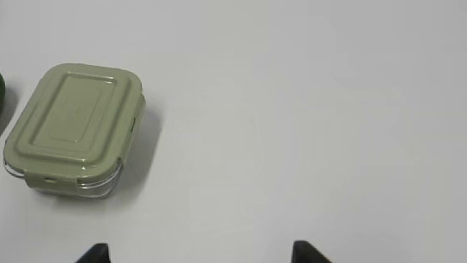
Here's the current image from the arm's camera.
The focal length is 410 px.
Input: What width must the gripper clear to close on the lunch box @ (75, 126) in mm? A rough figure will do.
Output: 107 millimetres
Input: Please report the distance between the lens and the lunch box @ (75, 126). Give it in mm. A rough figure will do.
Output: 371 millimetres
